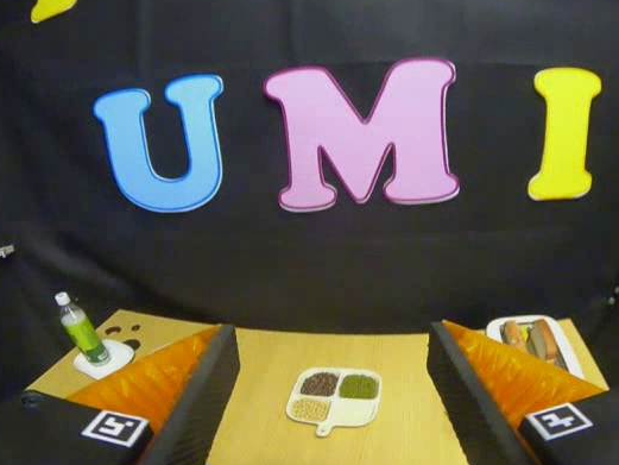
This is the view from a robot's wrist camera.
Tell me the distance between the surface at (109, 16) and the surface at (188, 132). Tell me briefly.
0.404 m
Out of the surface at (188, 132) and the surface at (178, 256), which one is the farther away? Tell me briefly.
Probably the surface at (178, 256).
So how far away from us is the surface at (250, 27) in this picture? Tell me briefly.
Approximately 0.668 m.
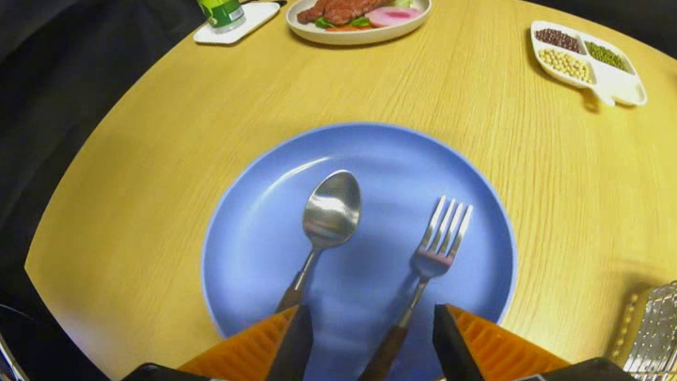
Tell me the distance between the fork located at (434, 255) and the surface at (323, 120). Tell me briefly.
0.170 m
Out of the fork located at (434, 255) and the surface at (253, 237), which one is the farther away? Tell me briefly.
Probably the surface at (253, 237).
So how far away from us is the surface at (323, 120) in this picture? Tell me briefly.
Approximately 0.278 m.
